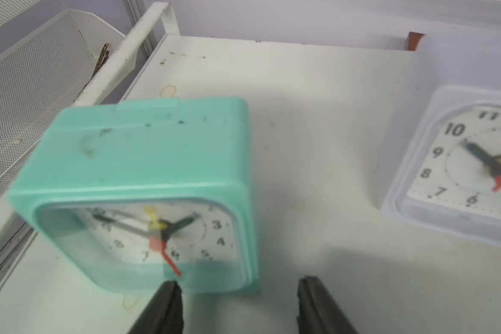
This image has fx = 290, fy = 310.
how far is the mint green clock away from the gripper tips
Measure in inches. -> 2.2 in
